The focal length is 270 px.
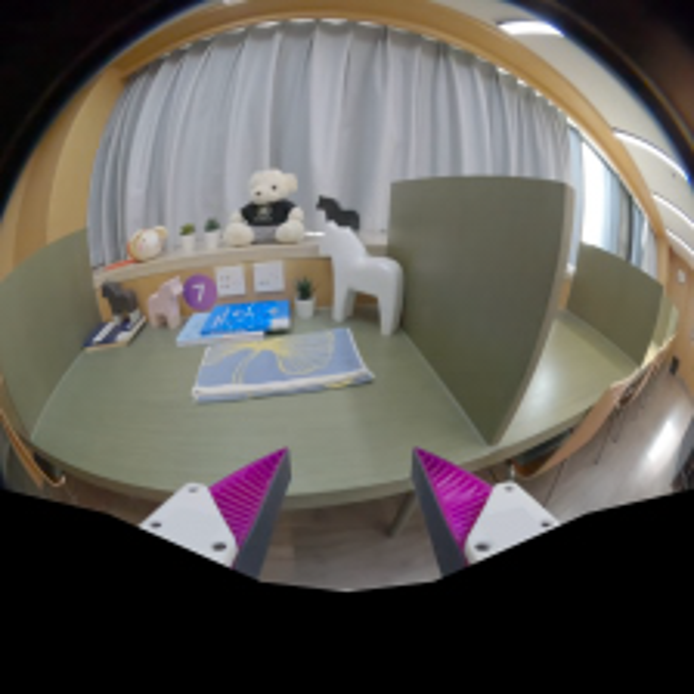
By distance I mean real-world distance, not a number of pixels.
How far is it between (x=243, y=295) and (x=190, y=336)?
0.695 ft

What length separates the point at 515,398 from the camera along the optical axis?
319 mm

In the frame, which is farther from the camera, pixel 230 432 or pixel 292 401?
pixel 292 401

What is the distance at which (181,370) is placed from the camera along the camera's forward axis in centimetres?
52.2

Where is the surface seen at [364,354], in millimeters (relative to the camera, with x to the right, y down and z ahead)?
(37, 19, 610)

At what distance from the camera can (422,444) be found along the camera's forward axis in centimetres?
39.0

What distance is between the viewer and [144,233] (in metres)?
0.642

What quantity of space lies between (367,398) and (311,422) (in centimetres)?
11.4

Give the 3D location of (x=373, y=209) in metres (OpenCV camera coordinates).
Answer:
(0.115, -0.615, 1.106)

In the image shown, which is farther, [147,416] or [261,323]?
[261,323]

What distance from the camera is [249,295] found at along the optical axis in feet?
2.525

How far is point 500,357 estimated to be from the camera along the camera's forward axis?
34.5 centimetres

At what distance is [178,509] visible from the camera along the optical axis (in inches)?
2.88

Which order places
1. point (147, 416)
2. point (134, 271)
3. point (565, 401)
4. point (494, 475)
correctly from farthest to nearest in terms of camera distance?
point (494, 475), point (134, 271), point (565, 401), point (147, 416)

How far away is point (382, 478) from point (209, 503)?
300mm

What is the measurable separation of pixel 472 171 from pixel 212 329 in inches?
50.04

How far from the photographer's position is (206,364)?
1.728 feet

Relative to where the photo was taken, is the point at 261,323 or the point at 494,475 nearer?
the point at 261,323

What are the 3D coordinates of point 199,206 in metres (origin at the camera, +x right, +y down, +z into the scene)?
(-0.678, -0.643, 0.982)

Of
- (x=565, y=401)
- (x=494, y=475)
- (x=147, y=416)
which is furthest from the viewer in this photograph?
(x=494, y=475)

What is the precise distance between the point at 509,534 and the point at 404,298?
0.656 m

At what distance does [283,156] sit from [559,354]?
128.8 centimetres

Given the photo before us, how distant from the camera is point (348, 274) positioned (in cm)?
67.1
